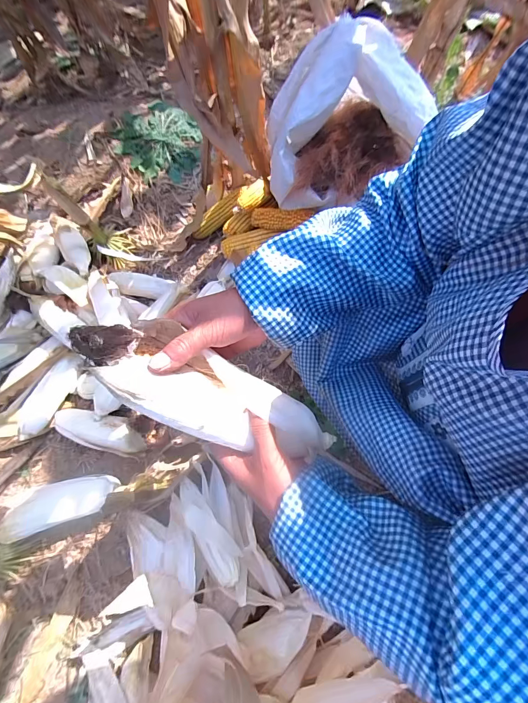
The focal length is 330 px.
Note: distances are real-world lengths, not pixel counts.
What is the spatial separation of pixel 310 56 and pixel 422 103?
0.207 meters

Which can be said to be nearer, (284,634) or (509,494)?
(509,494)

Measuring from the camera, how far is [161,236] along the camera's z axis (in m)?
0.976

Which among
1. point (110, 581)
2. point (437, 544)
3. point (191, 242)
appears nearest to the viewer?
point (437, 544)

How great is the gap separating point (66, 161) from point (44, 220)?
23.0cm

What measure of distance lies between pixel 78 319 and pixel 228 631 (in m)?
0.676

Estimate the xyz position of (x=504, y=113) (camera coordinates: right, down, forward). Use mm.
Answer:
(146, -145, 176)

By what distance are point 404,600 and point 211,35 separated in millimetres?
801

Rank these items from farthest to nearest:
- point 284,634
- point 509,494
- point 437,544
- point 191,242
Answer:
point 191,242
point 284,634
point 437,544
point 509,494

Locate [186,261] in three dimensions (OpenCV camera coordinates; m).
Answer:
(-0.208, -0.259, 0.920)

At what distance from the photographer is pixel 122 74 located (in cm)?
112.2

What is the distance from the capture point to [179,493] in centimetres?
70.2

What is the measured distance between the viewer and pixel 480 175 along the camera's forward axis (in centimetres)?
18.6

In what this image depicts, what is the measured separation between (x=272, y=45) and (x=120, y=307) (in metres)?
1.383

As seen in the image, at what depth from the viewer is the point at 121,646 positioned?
661 mm

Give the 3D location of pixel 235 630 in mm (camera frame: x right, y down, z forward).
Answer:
(-42, 463, 602)

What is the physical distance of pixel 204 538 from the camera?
0.659 metres

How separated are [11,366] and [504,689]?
39.14 inches

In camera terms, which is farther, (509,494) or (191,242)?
(191,242)

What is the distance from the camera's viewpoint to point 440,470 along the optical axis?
0.293m

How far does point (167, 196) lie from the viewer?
3.270 feet

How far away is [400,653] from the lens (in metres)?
0.240

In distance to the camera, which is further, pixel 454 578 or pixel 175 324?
pixel 175 324
